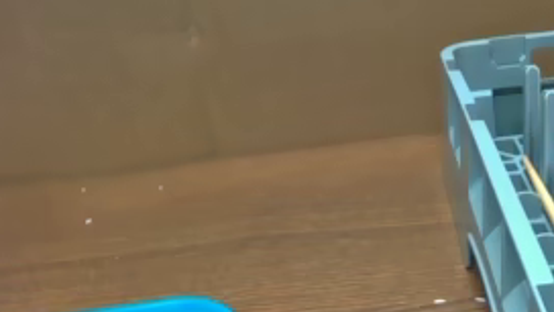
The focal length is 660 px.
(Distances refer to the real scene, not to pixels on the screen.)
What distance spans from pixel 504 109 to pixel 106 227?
34.2cm

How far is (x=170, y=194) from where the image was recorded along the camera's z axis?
1.983 ft

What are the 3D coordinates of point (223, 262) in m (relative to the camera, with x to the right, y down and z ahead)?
(-0.037, 0.076, 0.482)

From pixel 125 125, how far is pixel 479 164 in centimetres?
38.7

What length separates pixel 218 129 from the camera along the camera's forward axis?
2.107 ft

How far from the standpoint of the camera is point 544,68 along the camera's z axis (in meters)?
0.522

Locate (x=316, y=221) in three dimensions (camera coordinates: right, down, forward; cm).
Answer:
(3.2, 5.0, 50.9)

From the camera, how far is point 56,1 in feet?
1.988

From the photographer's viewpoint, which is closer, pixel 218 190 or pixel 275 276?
pixel 275 276

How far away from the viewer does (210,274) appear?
47.2 centimetres

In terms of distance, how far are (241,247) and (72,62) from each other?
25.7 centimetres

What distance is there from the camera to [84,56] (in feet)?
2.052

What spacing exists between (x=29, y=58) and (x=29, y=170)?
116mm

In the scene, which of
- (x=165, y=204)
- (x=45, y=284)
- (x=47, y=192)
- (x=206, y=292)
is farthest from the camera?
(x=47, y=192)

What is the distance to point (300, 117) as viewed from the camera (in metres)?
0.628

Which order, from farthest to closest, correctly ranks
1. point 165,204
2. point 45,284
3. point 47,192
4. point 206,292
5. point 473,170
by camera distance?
point 47,192
point 165,204
point 45,284
point 206,292
point 473,170

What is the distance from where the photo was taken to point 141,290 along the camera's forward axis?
1.541 feet

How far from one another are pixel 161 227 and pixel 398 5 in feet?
0.905

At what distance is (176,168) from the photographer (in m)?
0.655

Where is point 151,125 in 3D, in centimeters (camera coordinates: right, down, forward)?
(-11.5, -2.9, 64.7)

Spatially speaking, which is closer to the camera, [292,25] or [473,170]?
[473,170]

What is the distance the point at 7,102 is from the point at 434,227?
42.0 cm

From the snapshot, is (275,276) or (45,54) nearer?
(275,276)
